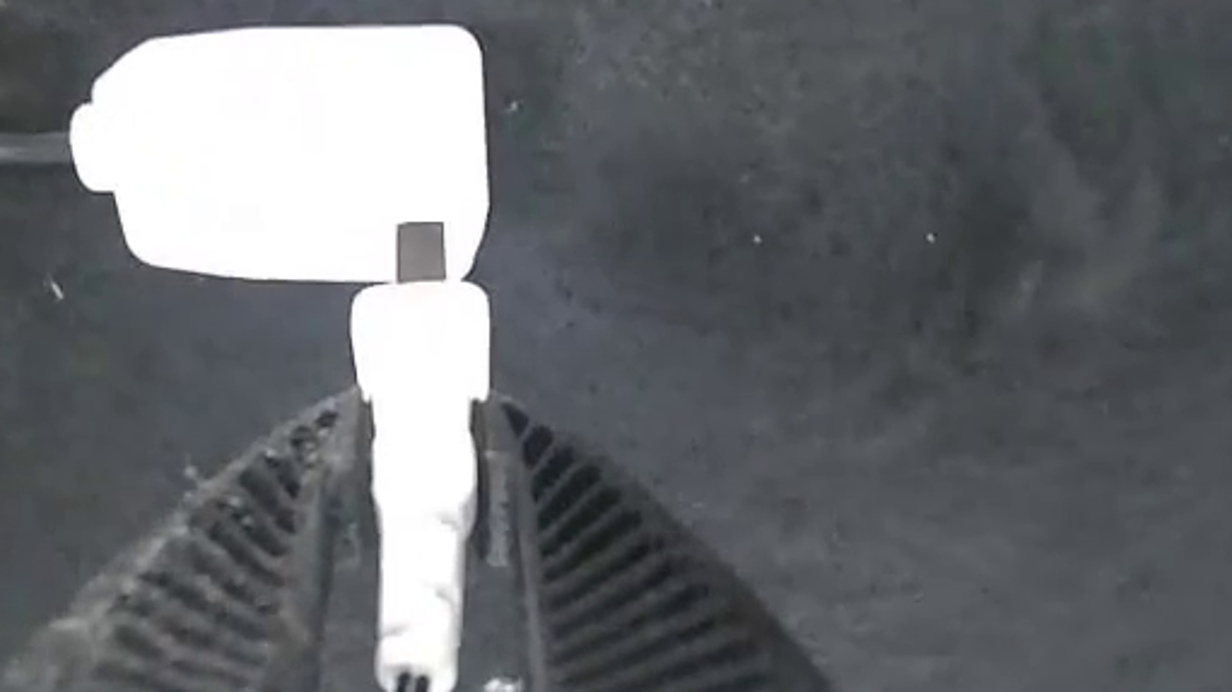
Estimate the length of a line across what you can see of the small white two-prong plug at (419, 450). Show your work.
Real size ≈ 4.2 cm
Endpoints: (419, 285), (419, 676)
Size in the image = 676 - 285 = 391 px
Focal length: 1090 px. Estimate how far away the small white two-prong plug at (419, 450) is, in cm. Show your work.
Distance from the camera = focal length · real size / size in the image = 1090 · 4.2 / 391 = 11.7 cm
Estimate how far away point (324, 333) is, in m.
0.17
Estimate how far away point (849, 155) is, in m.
0.15
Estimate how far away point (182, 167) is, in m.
0.14
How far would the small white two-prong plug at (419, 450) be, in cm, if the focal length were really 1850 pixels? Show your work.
Distance from the camera = focal length · real size / size in the image = 1850 · 4.2 / 391 = 19.9 cm
